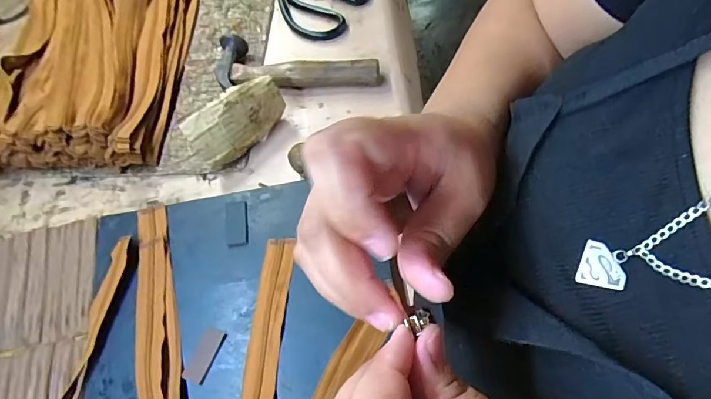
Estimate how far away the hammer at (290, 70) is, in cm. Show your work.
Edge pixels: (217, 64), (379, 62)
True size across the view ~ 20.2 cm
Size in the image = sqrt((379 - 217)**2 + (64 - 62)**2) = 162 px
Focal length ~ 410 px
Depth = focal length * true size / size in the image = 410 * 20.2 / 162 = 51.1 cm
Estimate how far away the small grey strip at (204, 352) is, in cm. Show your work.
Edge pixels: (217, 328), (190, 382)
True size across the view ~ 5.6 cm
Size in the image = sqrt((217 - 190)**2 + (382 - 328)**2) = 60 px
Depth = focal length * true size / size in the image = 410 * 5.6 / 60 = 38.3 cm
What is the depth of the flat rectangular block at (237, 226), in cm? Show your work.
Edge pixels: (235, 201), (237, 246)
True size across the view ~ 4.7 cm
Size in the image = sqrt((237 - 235)**2 + (246 - 201)**2) = 45 px
Depth = focal length * true size / size in the image = 410 * 4.7 / 45 = 42.8 cm
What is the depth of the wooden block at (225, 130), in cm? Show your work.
Edge pixels: (180, 167), (283, 97)
True size across the view ~ 13.9 cm
Size in the image = sqrt((283 - 180)**2 + (167 - 97)**2) = 125 px
Depth = focal length * true size / size in the image = 410 * 13.9 / 125 = 45.6 cm
